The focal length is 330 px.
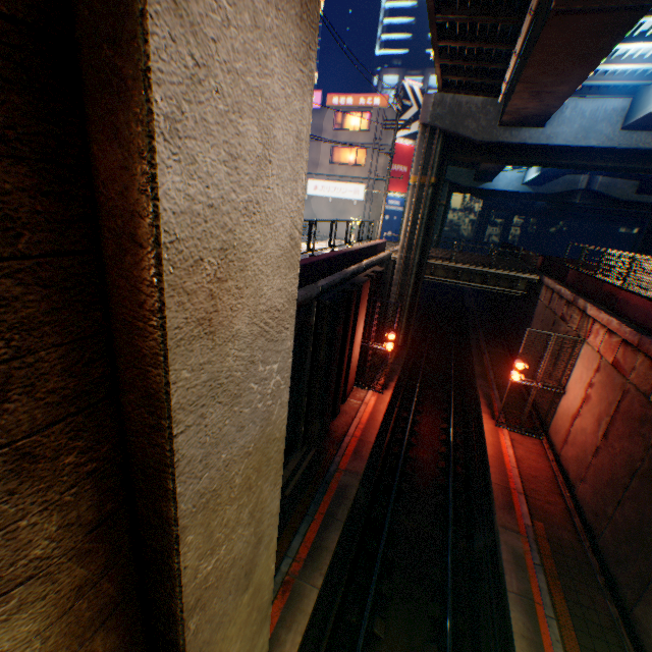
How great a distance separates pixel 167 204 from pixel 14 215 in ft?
1.78

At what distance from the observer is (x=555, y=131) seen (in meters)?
16.6

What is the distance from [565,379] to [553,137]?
12341mm

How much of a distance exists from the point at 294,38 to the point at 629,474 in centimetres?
1252

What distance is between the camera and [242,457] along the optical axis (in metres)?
2.67

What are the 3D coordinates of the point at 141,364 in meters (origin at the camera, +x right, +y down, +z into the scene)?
(-0.99, 0.20, 1.74)

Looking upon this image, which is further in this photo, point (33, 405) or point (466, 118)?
point (466, 118)

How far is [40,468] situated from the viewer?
156 cm

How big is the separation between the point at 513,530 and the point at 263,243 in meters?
12.3

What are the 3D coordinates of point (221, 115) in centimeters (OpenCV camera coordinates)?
(-52, -105, 162)

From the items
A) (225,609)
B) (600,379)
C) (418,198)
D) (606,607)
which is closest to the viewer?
(225,609)

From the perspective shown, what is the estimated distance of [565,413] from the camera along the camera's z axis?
1348cm

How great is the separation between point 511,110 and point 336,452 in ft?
56.1

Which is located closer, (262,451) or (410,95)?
(262,451)

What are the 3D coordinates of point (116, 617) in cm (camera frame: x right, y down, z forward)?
(-144, 201, 225)

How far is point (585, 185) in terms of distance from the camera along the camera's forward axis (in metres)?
37.1

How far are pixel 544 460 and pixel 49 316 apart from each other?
16.8m

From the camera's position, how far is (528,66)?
10.8 meters

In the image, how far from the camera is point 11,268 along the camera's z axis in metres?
1.28

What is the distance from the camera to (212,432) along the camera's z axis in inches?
85.3

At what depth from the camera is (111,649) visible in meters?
2.27

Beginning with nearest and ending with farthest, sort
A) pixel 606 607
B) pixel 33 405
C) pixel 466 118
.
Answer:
pixel 33 405 → pixel 606 607 → pixel 466 118

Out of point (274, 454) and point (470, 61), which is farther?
point (470, 61)
